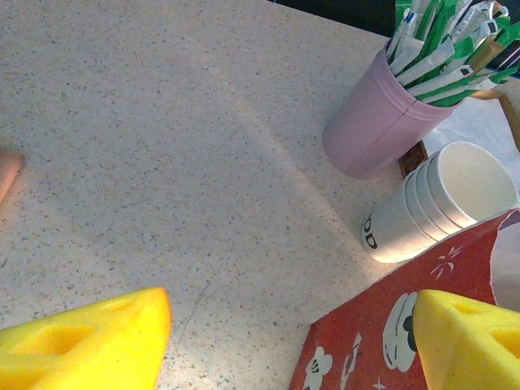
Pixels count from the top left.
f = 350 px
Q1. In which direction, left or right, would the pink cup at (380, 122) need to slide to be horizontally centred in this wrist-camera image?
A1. left

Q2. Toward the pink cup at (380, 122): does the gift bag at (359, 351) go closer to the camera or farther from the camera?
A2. farther

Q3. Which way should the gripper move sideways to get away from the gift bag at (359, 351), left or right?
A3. left

